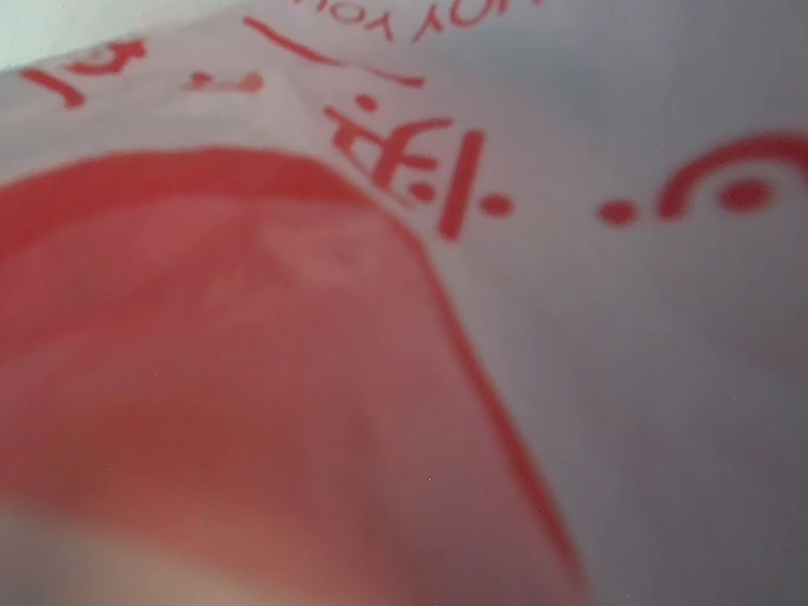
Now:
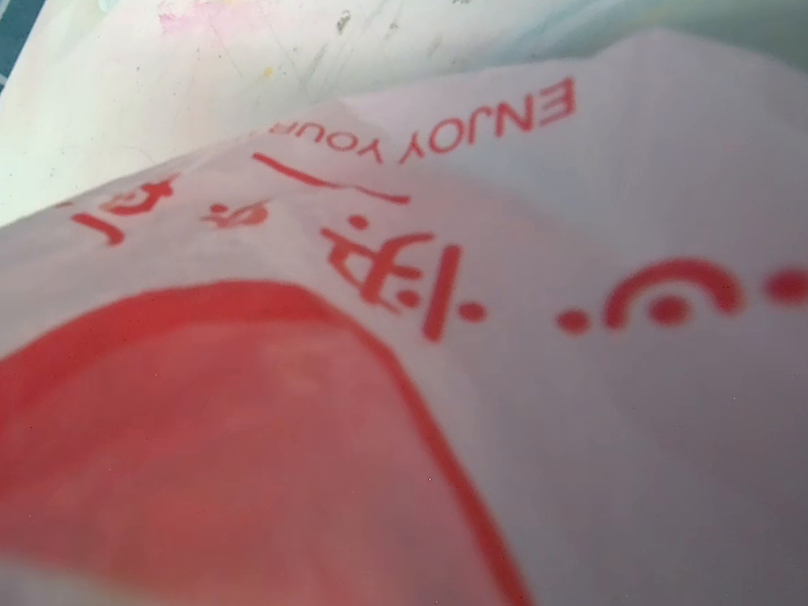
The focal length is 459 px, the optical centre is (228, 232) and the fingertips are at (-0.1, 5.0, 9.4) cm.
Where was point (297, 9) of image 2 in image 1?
out of view
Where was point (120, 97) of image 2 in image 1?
[71, 3]
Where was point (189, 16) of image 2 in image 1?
out of view
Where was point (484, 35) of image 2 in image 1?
out of view
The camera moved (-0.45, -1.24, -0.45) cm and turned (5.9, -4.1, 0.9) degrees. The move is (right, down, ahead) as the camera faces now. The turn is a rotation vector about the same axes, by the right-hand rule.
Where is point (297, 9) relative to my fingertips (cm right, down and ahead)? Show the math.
In image 1: out of view, so can't triangulate
Estimated depth ~ 18.6 cm
Right of the camera ~ 2.8 cm
Down from the camera ~ -8.5 cm
From the fingertips = (right, down, depth) - fingertips = (2.8, -8.5, 18.6) - (-0.1, 5.0, 9.4) = (2.9, -13.5, 9.2) cm
Is that point where the fingertips would close? no
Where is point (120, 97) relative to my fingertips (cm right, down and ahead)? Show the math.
In image 1: (71, 3)
Lens distortion: small, but non-square pixels can throw off triangulation
Estimated depth ~ 24.0 cm
Right of the camera ~ -5.7 cm
Down from the camera ~ -6.6 cm
From the fingertips = (right, down, depth) - fingertips = (-5.7, -6.6, 24.0) - (-0.1, 5.0, 9.4) = (-5.6, -11.6, 14.6) cm
Is that point where the fingertips would close? no
